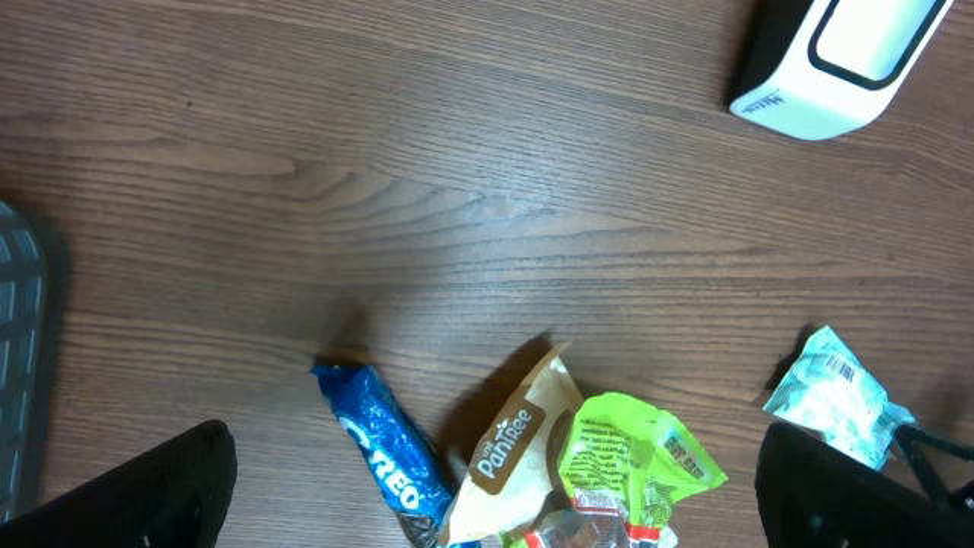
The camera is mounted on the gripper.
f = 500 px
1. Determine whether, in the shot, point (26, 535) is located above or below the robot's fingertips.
Below
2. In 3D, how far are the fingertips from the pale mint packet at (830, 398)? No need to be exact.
17 inches
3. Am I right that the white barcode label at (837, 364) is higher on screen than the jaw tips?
Yes
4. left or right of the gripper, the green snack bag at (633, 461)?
Right
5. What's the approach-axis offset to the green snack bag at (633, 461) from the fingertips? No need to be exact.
6 inches
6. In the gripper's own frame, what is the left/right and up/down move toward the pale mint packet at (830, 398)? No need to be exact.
Right: 11 inches, down: 8 inches
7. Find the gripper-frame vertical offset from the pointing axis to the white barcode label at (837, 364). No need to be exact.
Down: 7 inches
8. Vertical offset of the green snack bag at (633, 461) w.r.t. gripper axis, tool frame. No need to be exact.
Down: 7 inches
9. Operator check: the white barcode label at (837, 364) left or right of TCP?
Right
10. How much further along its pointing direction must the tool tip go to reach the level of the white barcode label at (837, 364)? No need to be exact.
10 inches
